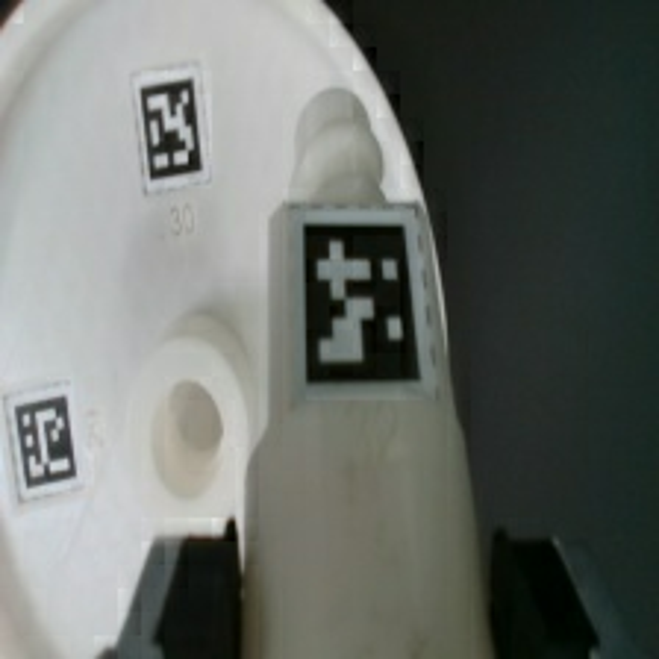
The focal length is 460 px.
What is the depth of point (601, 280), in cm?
21.1
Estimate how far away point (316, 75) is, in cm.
18.3
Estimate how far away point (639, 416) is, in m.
0.220
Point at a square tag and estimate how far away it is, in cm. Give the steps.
Pixel: (172, 127)
Opposite edges: (140, 132), (205, 125)
Size in pixels = sqrt((205 - 140)^2 + (132 - 125)^2) = 65 px
Actual size: about 2.5 cm
Depth = focal length * actual size / size in pixels = 460 * 2.5 / 65 = 17.7 cm
